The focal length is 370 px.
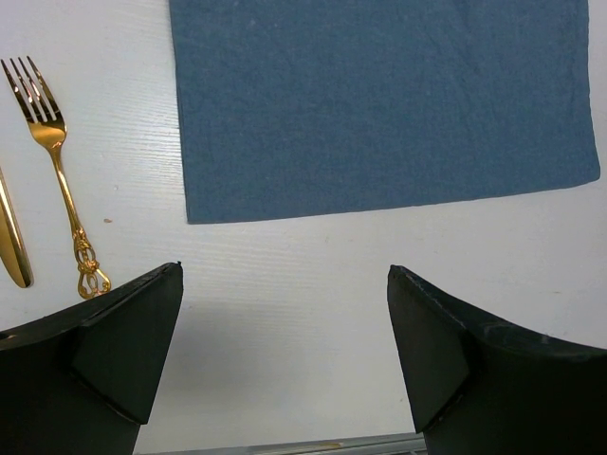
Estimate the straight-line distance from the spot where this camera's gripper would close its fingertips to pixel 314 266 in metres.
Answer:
0.219

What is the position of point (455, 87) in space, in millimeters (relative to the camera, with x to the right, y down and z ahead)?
(172, -155, 400)

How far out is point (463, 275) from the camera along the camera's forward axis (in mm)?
411

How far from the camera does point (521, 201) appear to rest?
42.8cm

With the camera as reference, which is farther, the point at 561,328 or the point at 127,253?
the point at 561,328

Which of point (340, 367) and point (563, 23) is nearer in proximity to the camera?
point (340, 367)

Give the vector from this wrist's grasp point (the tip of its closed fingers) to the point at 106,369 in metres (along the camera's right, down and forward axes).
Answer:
(-0.042, 0.018, -0.057)

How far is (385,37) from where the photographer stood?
377 millimetres

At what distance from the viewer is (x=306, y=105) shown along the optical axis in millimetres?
358

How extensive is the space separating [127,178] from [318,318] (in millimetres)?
219

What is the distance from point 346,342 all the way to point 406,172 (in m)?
0.185

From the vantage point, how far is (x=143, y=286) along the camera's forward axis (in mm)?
115

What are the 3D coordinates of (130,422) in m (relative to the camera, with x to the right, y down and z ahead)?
(-0.047, 0.055, 0.105)

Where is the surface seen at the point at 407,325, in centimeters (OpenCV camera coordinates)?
(3.6, 3.1, 12.2)

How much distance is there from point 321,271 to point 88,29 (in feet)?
0.969

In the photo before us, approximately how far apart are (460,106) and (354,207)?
0.166m

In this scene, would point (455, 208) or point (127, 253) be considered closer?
point (127, 253)

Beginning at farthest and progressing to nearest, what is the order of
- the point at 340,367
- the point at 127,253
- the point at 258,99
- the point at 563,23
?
the point at 563,23
the point at 340,367
the point at 258,99
the point at 127,253

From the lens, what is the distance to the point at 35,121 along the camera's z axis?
0.302 m

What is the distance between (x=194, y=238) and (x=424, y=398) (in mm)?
268

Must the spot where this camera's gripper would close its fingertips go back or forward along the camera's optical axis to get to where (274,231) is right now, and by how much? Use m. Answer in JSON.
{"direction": "forward", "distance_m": 0.207}

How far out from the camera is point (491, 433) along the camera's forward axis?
2.87 inches

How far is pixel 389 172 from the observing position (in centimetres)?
38.3

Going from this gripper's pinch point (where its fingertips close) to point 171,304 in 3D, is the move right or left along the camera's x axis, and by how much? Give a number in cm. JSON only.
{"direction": "left", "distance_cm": 4.1}

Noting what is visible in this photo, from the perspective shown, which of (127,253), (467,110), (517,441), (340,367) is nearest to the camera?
(517,441)

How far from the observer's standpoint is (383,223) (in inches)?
15.13

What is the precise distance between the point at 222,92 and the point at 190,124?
0.042 metres
